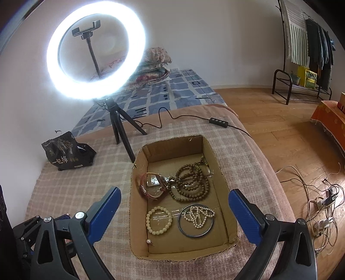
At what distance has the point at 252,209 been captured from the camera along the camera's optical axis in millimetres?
71

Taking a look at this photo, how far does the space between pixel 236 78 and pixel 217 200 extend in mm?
1747

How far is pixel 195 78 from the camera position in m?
0.99

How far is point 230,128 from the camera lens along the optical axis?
0.42 metres

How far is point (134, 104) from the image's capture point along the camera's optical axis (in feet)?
2.52

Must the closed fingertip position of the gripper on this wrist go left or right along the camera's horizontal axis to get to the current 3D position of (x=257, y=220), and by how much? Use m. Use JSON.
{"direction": "right", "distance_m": 0.051}

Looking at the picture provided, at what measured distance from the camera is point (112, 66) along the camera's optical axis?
0.86m

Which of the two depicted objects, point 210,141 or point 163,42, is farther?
point 163,42

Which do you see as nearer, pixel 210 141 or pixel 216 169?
pixel 216 169

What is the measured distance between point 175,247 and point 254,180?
0.23 metres

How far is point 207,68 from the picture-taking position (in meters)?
1.37

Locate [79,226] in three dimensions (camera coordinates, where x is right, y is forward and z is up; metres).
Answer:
(-0.053, 0.051, -0.043)

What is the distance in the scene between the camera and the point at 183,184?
0.29 m

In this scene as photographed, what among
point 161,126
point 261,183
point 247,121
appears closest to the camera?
point 261,183

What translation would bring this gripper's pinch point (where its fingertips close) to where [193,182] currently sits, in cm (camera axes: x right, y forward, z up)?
(4.4, 15.9, -3.7)

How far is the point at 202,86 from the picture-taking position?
2.684 ft

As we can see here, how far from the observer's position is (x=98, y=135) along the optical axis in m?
0.55

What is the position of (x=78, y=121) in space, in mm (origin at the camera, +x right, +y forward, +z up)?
(-755, 835, 227)

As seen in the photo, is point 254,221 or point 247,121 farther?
point 247,121

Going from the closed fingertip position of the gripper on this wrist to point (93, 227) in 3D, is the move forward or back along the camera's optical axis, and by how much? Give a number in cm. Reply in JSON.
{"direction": "back", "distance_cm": 7.0}

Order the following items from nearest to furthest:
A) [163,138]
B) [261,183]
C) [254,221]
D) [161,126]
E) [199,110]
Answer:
[254,221] → [261,183] → [163,138] → [161,126] → [199,110]

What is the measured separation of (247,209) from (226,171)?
0.794ft

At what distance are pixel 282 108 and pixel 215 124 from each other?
127.0cm

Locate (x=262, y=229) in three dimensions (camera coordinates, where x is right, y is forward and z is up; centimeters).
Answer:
(5.3, 5.4, -4.7)

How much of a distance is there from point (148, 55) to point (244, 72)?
128.3 cm

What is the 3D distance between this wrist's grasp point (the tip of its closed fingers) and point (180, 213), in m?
0.15

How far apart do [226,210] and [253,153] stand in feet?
0.65
